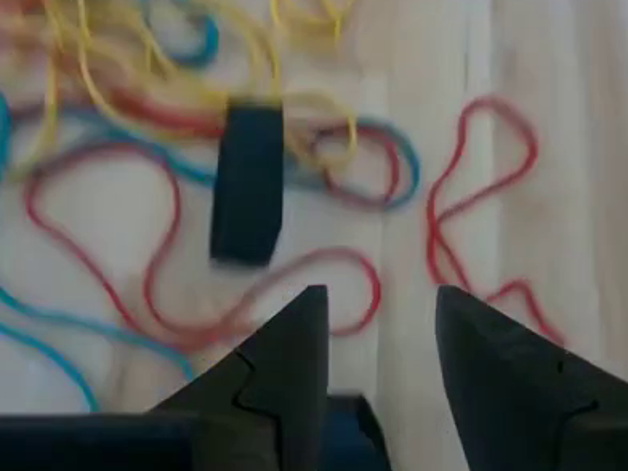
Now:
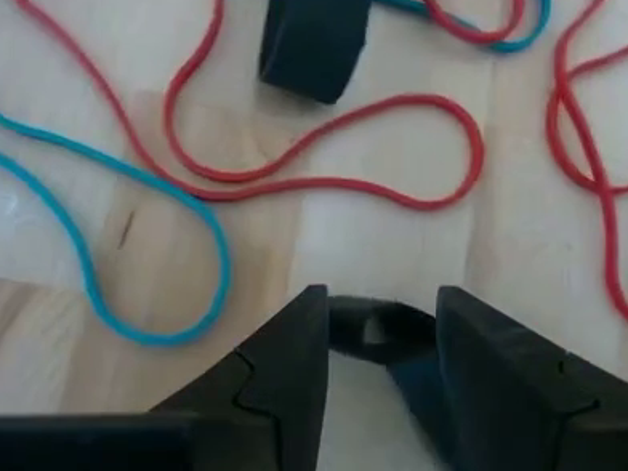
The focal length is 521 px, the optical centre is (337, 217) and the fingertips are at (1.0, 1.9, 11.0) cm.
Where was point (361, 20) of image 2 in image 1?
[279, 199]
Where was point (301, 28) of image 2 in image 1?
[238, 210]
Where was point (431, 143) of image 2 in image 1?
[343, 283]
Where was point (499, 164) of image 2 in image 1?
[394, 293]
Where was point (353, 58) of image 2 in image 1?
[278, 227]
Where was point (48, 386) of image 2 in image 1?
out of view
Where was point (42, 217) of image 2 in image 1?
[60, 377]
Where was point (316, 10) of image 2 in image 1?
[247, 195]
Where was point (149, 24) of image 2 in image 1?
[128, 225]
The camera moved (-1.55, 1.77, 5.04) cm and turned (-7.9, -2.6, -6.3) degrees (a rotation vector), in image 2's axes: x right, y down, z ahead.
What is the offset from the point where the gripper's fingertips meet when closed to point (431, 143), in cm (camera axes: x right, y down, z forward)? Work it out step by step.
Same point in image 1: (343, 283)
Lens distortion: small
Without the rotation = (343, 283) rotated by (7.9, 2.6, 6.3) degrees = (363, 213)
Shift in y = 213 - 143 = 70 px
Pixels from centre = 213 - 217 = -4 px
Depth = (focal length · move down - pixels from centre · move ahead) / shift = (521 · 1.77 - (-4) · 5.04) / 70 = (922.17 - (-20.16)) / 70 = 942.33 / 70 = 13.5 cm
Right of the camera = (x - centre x) · depth / focal length = (431 - 337) · 13.5 / 521 = 2.4 cm
Down from the camera = (y - centre y) · depth / focal length = (143 - 217) · 13.5 / 521 = -1.9 cm
From the fingertips = (right, down, depth) - fingertips = (2.4, -1.9, 13.5) - (1.0, 1.9, 11.0) = (1.4, -3.8, 2.5) cm
Would closing now pinch that exact spot? no
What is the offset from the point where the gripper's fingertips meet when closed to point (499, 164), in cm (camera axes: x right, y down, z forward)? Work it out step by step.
Same point in image 1: (394, 293)
Lens distortion: small
Without the rotation = (394, 293) rotated by (7.9, 2.6, 6.3) degrees = (413, 228)
Shift in x = 413 - 499 = -86 px
Pixels from centre = 413 - 337 = 76 px
Depth = (focal length · move right - pixels from centre · move ahead) / shift = (521 · (-1.55) - 76 · 5.04) / (-86) = (-807.55 - 383.04) / (-86) = -1190.59 / (-86) = 13.8 cm
Right of the camera = (x - centre x) · depth / focal length = (499 - 337) · 13.8 / 521 = 4.3 cm
Down from the camera = (y - centre y) · depth / focal length = (164 - 217) · 13.8 / 521 = -1.4 cm
From the fingertips = (right, down, depth) - fingertips = (4.3, -1.4, 13.8) - (1.0, 1.9, 11.0) = (3.3, -3.3, 2.8) cm
Would closing now pinch that exact spot? no
